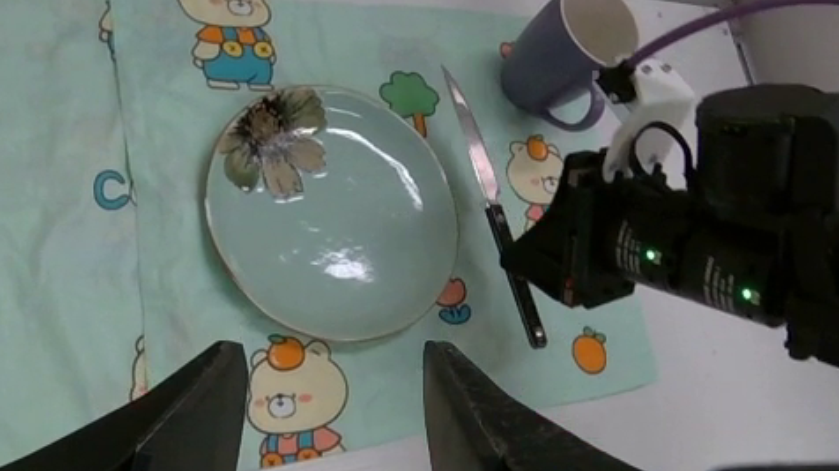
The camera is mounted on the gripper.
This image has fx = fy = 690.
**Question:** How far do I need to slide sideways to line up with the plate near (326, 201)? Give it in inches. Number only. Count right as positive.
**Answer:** -0.6

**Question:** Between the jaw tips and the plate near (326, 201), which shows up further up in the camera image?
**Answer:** the plate near (326, 201)

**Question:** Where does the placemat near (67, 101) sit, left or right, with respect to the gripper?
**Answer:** left

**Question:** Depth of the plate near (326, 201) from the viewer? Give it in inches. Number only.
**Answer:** 20.4

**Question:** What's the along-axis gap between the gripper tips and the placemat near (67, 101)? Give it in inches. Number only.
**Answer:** 11.9

